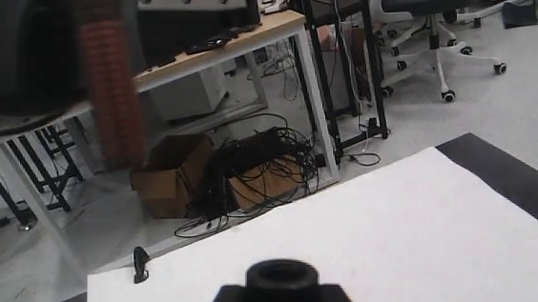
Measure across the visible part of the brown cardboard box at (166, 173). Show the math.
Real size ≈ 42.1 cm
Edge pixels: (149, 212), (184, 135)
Size in pixels = sqrt((184 - 149)^2 + (212 - 135)^2) = 85 px
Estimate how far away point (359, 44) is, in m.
2.525
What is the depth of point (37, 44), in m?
0.112
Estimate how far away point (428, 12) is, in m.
2.338
